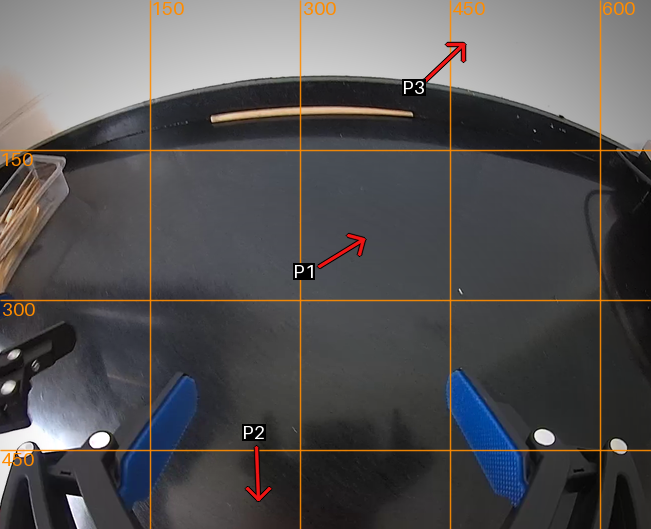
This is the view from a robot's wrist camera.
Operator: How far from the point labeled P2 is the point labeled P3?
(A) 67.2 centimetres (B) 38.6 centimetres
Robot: B
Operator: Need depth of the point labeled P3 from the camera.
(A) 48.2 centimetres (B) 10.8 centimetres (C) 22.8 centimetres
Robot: C
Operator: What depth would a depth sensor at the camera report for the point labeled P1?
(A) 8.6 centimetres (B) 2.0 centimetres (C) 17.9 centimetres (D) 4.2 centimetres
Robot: C
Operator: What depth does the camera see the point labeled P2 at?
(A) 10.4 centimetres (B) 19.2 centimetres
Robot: A
